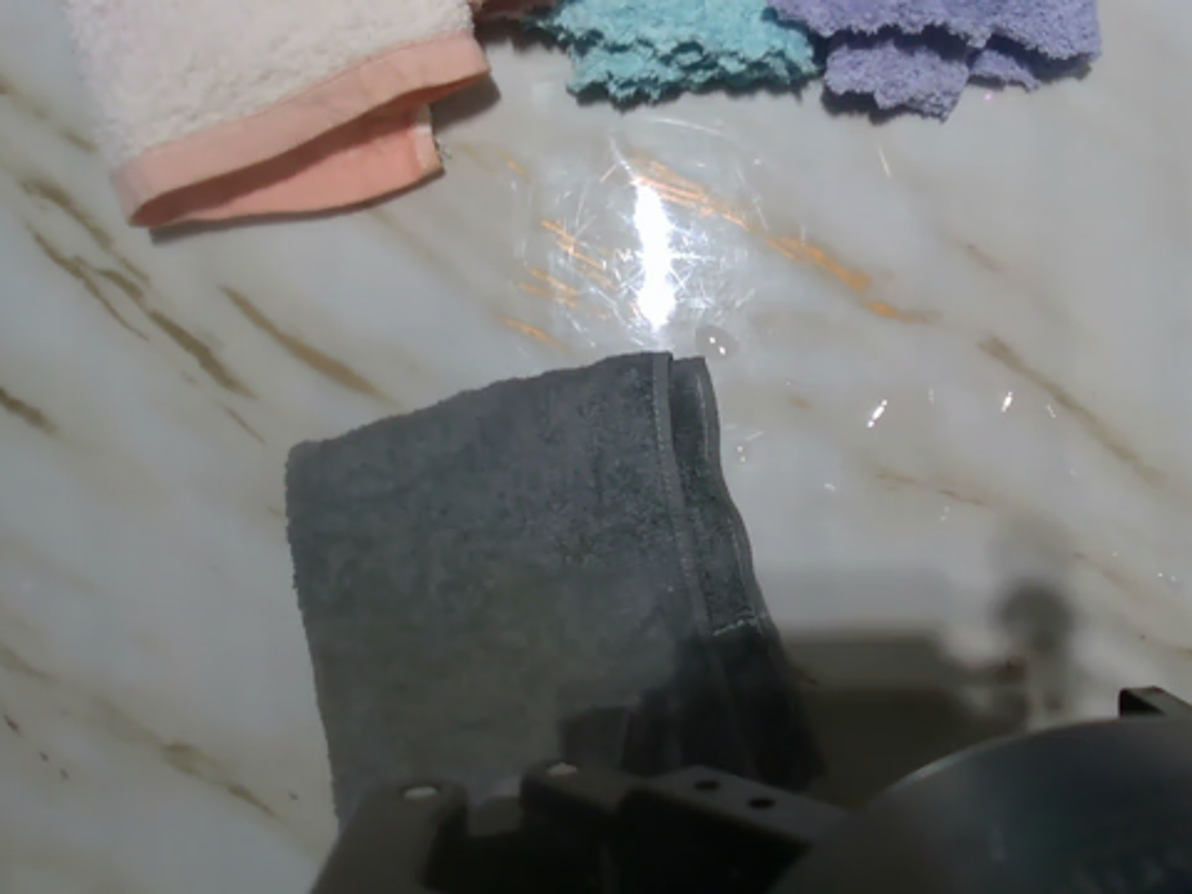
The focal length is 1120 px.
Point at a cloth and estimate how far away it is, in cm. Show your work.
Position in the image: (537, 622)
Endpoints: (309, 644), (749, 564)
Size in the image = sqrt((749 - 309)^2 + (644 - 564)^2) = 447 px
Real size ≈ 16.0 cm
Distance = focal length * real size / size in the image = 1120 * 16.0 / 447 = 40.1 cm
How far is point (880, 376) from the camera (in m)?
0.428
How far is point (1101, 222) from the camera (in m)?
0.426
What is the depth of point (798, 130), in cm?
42.6
